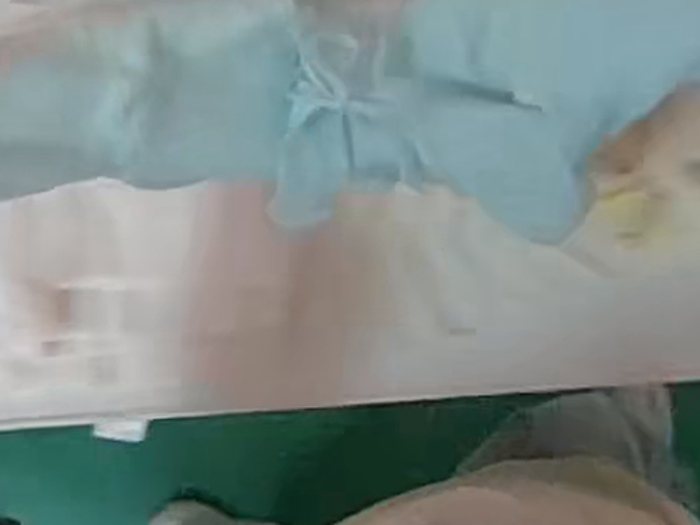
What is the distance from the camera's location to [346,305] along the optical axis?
1.982ft

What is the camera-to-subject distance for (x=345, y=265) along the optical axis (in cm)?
60.0

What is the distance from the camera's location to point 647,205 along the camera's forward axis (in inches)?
23.68

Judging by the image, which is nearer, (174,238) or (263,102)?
(263,102)

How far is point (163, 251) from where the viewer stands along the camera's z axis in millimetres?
593

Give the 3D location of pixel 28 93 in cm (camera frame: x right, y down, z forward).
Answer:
(-11.3, -6.0, 36.0)

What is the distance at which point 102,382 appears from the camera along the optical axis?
60.6 centimetres

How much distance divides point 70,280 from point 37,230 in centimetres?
3.4

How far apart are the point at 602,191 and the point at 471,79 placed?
0.702 ft

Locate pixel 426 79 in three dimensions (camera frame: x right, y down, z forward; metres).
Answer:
(0.032, -0.077, 0.423)

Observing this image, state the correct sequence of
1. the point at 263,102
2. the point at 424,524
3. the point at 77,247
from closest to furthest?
the point at 263,102 → the point at 424,524 → the point at 77,247

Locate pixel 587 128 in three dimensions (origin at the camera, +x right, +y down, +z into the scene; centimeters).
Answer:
(9.7, -5.5, 41.4)

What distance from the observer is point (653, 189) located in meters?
0.599

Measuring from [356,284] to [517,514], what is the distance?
0.156 m

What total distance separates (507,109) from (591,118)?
34 mm

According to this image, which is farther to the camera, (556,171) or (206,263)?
(206,263)

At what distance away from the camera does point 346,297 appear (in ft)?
1.980

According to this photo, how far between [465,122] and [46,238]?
0.905 ft

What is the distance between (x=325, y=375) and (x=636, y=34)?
0.292 metres

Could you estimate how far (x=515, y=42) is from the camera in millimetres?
407

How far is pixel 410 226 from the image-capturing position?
1.965ft

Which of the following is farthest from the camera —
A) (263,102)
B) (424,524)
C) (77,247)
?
(77,247)
